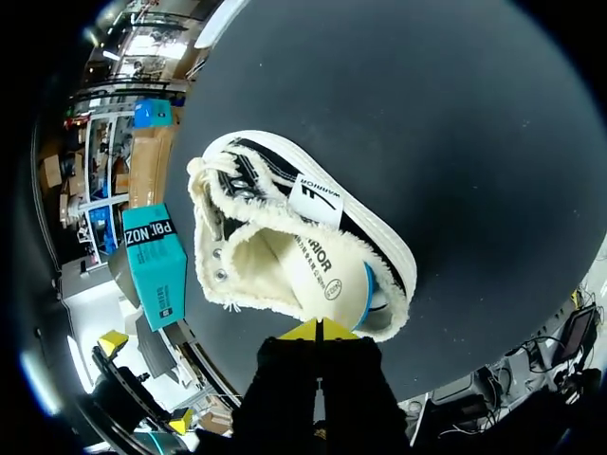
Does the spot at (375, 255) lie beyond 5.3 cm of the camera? yes
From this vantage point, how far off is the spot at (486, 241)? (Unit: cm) 10.9 cm.
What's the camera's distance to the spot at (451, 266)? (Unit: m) Maybe 0.128 m.
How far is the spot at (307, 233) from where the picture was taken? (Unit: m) Its depth is about 0.112 m.
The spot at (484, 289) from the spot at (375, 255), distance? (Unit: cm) Close to 10.3 cm.
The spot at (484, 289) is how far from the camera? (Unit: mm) Close to 114 mm.
